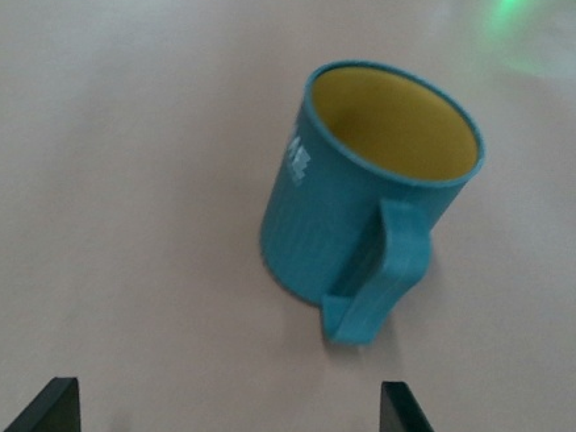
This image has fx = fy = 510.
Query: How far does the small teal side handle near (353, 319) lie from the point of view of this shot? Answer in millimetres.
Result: 215 millimetres.
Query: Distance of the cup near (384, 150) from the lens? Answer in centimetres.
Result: 26.4 centimetres.
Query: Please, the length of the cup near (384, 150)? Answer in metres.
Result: 0.121 metres.
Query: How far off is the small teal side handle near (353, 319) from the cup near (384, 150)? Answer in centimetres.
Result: 9.3 centimetres.
